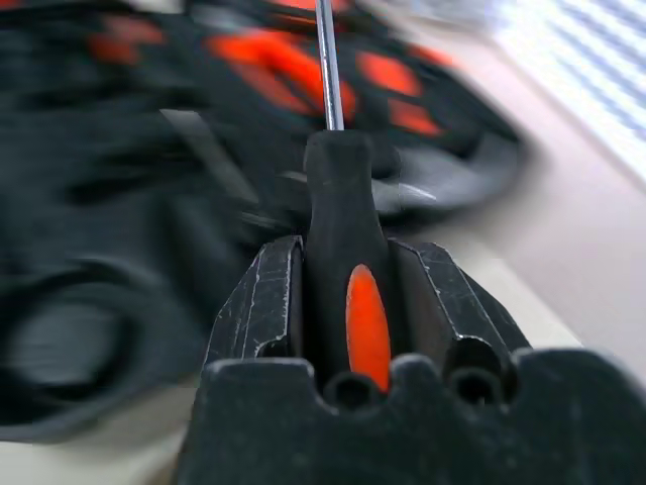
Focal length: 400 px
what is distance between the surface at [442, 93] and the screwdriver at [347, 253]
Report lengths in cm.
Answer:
20.2 centimeters
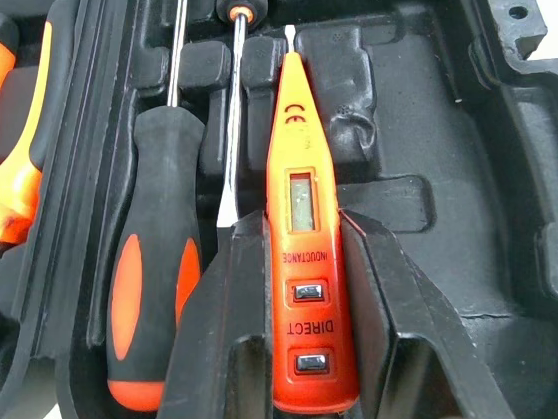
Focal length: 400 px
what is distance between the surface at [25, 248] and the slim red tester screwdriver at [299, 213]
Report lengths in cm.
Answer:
8.9 centimeters
